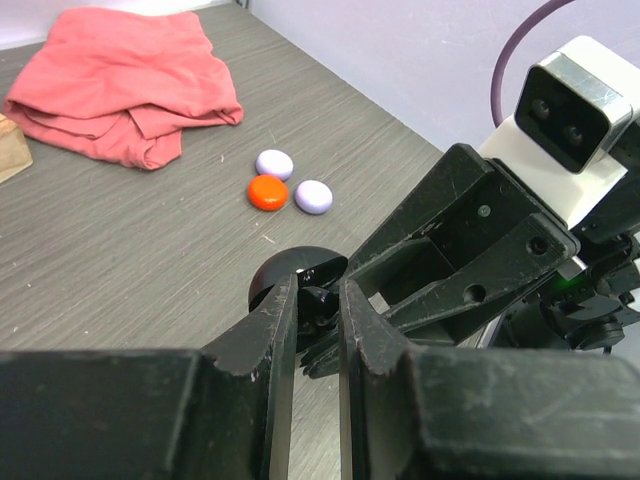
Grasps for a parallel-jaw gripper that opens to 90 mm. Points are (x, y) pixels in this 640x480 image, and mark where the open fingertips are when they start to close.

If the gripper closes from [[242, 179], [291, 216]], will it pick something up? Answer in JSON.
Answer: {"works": true}

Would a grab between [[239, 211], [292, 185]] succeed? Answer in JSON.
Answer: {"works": true}

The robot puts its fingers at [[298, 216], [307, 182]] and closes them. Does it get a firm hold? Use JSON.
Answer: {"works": true}

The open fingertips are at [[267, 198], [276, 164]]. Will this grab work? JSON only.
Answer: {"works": false, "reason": "misses"}

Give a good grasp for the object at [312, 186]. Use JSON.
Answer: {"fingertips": [[309, 177], [309, 226]]}

